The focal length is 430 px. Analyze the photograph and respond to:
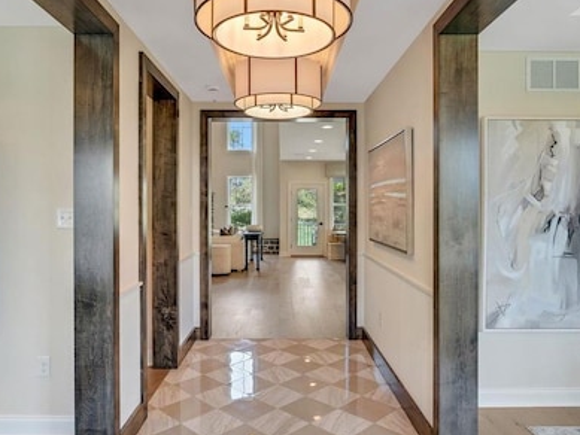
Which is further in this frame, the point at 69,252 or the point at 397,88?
the point at 397,88

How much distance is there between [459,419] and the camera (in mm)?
2364

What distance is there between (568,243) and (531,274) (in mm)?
338

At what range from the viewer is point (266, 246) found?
12811 mm

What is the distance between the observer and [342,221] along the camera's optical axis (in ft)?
40.5

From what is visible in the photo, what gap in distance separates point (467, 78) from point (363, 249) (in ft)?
8.21

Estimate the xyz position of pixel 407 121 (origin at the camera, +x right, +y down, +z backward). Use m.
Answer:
(0.82, -0.67, -3.00)

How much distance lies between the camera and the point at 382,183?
11.9ft

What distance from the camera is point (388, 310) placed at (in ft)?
11.6

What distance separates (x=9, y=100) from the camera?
8.26 feet

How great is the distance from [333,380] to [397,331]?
70 cm

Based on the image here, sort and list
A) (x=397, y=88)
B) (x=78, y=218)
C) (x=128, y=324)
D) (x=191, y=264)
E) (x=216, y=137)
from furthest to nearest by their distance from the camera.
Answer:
(x=216, y=137), (x=191, y=264), (x=397, y=88), (x=128, y=324), (x=78, y=218)

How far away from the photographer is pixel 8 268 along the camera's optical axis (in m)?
2.53

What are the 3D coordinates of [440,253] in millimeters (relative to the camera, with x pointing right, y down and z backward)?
(819, 198, -2370)

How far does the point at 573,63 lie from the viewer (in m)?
3.06

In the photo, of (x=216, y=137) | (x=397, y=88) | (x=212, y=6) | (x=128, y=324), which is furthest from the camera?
(x=216, y=137)

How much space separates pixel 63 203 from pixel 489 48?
2963mm

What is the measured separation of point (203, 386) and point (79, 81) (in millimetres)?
2395

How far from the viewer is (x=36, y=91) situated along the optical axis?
252 centimetres

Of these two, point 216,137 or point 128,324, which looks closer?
point 128,324

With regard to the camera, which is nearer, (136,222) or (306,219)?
(136,222)

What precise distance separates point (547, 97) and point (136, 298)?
3178 millimetres

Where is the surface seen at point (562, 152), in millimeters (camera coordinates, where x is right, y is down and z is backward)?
(1891, -452, -3022)
